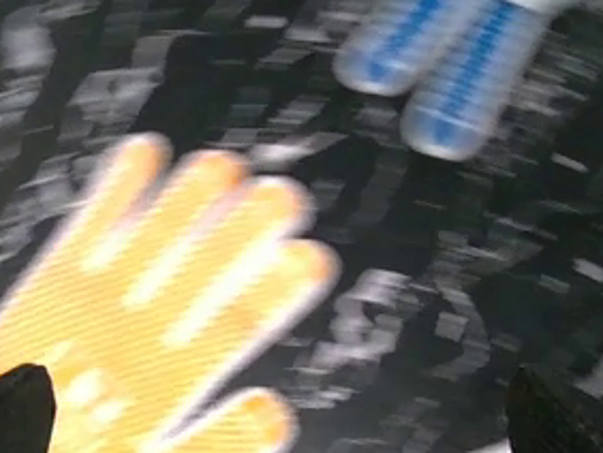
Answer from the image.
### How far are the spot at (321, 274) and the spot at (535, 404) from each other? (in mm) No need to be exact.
247

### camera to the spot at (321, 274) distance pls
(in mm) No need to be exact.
378

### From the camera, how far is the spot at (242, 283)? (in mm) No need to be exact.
381

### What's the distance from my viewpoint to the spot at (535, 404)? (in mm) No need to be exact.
133

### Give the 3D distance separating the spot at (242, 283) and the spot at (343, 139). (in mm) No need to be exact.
80

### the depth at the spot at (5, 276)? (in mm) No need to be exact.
401

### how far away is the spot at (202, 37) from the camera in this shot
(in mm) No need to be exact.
411

